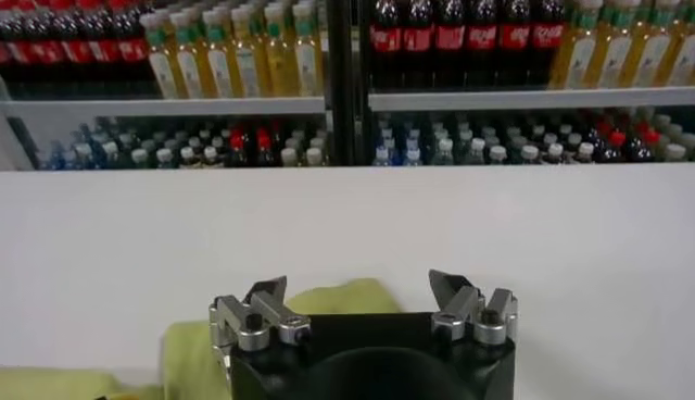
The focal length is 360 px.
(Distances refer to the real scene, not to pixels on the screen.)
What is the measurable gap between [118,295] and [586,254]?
0.373m

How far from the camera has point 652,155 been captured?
909 millimetres

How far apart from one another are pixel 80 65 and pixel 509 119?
119.2cm

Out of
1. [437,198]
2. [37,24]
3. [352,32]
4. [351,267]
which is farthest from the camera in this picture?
[37,24]

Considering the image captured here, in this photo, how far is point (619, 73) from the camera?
0.826m

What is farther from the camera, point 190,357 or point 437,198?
point 437,198

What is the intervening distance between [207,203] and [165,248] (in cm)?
6.8

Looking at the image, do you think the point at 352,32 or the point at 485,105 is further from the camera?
the point at 485,105

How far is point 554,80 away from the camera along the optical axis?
33.72 inches

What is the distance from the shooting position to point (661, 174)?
0.378 m

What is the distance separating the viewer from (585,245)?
29.7 cm

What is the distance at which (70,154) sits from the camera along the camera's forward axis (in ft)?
3.363

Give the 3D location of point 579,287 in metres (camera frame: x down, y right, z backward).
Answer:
(0.060, 0.169, -0.263)

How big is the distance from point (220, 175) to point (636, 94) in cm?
93.0

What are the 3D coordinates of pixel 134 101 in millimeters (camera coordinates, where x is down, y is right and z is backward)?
(-266, -551, -906)

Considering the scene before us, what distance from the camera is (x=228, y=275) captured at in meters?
0.287

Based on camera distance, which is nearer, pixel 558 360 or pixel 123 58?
pixel 558 360

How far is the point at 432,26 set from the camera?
2.643ft

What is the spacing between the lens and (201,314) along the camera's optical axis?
0.257 metres

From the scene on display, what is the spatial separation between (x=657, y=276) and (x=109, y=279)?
1.402 feet

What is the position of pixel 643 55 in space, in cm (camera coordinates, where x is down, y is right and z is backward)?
(-33.8, 66.2, -80.1)

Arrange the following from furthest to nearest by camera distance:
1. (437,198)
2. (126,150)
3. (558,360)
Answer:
(126,150), (437,198), (558,360)

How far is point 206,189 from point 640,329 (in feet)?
1.291
